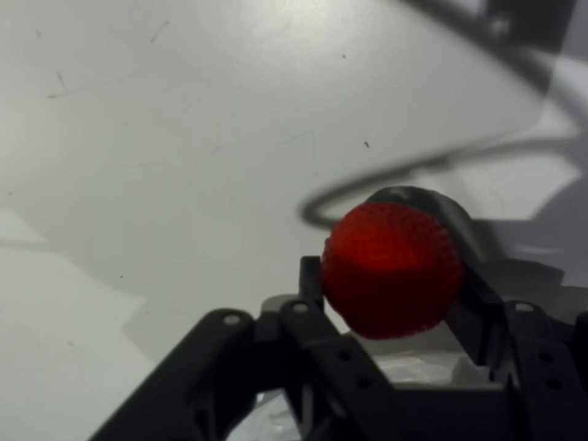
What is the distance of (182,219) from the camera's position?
0.657 feet

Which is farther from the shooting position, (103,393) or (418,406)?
(103,393)

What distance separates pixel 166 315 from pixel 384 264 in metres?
0.14

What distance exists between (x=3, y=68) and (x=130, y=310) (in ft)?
0.42

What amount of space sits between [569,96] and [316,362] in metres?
0.11

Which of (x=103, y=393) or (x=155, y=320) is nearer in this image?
(x=155, y=320)

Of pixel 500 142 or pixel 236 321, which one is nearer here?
pixel 236 321

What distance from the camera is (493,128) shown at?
14.4 cm

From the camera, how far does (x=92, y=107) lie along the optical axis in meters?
0.19

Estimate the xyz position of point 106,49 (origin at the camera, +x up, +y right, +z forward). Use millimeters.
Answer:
(65, -71, 173)

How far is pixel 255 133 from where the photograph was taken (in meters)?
0.17

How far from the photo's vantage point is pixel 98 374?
275mm

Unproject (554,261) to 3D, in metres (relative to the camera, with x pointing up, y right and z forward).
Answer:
(-0.015, 0.093, 0.159)

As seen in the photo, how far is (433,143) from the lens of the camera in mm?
152

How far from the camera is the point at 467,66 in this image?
13.8cm

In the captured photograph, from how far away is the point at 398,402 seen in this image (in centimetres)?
8.0

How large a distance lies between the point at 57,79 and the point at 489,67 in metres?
0.17

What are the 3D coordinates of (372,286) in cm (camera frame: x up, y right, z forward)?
(-2.0, 2.4, 13.7)

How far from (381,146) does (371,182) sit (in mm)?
15

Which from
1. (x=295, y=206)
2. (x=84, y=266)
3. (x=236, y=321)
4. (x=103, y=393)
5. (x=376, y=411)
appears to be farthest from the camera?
(x=103, y=393)

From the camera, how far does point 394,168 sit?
160 mm

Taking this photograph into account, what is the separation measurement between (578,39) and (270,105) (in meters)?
0.10

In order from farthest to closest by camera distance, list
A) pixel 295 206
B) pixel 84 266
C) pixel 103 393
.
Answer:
pixel 103 393 → pixel 84 266 → pixel 295 206
